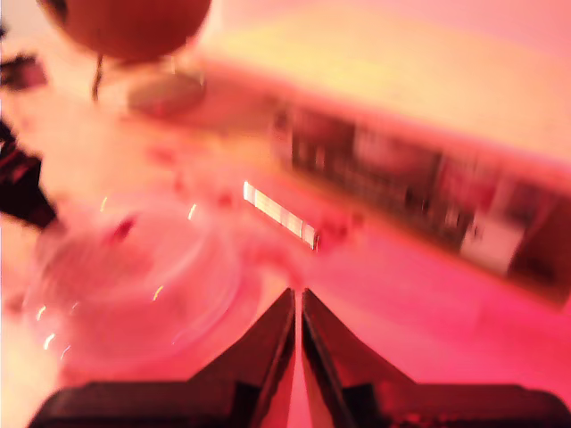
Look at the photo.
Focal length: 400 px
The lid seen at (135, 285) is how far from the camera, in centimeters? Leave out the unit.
35.5
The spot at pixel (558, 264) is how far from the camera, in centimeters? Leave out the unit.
40.5
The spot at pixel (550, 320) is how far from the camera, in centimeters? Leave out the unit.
35.4
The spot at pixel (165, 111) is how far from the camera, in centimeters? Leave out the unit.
64.0
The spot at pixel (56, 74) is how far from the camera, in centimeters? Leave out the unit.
74.0
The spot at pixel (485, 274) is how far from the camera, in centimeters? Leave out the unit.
39.4
